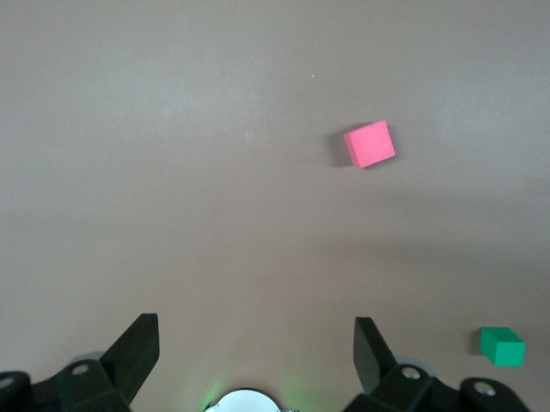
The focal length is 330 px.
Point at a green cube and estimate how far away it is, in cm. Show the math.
Location: (503, 346)
Edge pixels: (502, 327), (502, 366)
Span in pixels = 366 − 327 = 39 px
Real span ≈ 7.1 cm
Depth = focal length × real span / span in pixels = 330 × 7.1 / 39 = 60.1 cm
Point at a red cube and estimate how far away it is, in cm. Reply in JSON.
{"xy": [369, 142], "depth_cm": 53.4}
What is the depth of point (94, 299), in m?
0.676
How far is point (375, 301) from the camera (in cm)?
64.3
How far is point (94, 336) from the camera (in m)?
0.694
